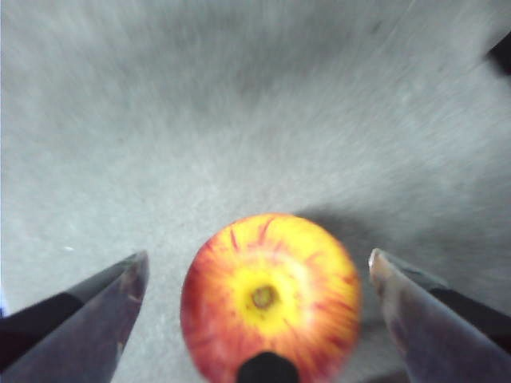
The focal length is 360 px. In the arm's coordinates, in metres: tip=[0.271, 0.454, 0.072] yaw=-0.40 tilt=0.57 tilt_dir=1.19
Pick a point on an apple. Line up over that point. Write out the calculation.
Apple: at (270, 294)
Going straight down, the gripper lands at: (261, 260)
Gap right in the image: about 0.004 m
Gap up in the image: about -0.011 m
Image right, in the arm's axes = (cos(yaw), sin(yaw)) = (cos(-0.40), sin(-0.40)) = (0.921, -0.389)
Image up, in the arm's axes = (-sin(yaw), cos(yaw)) = (0.389, 0.921)
Move = gap right * image right + gap up * image up = 0.004 * (0.921, -0.389) + (-0.011) * (0.389, 0.921) = (-0.001, -0.012) m
New position = tip + move = (0.271, 0.454) + (-0.001, -0.012) = (0.270, 0.442) m
Length of the move = sqrt((-0.001)^2 + (-0.012)^2) = 0.012 m
Lined up before moving (within 0.02 m)? 0.012 < 0.02, so yes
